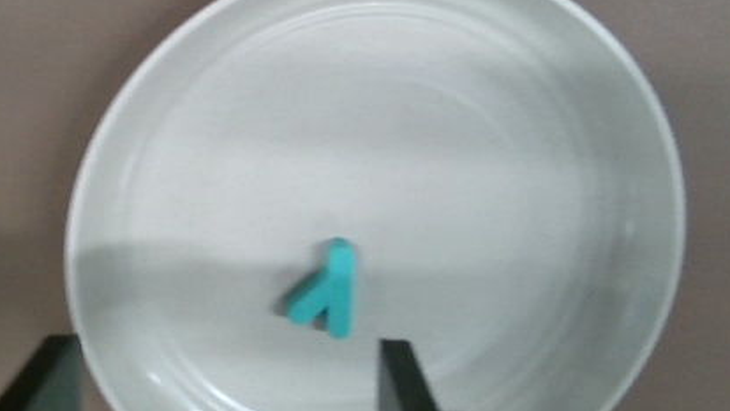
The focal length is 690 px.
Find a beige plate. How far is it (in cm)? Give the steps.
Position in the image: (589, 138)
Opposite edges: (76, 329), (670, 131)
Size in pixels = √((670 − 76)² + (329 − 131)²) = 626 px
True size ≈ 19.6 cm
Distance = focal length × true size / size in pixels = 690 × 19.6 / 626 = 21.6 cm
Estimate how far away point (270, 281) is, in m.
0.234
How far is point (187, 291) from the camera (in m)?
0.231
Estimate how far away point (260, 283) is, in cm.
23.4
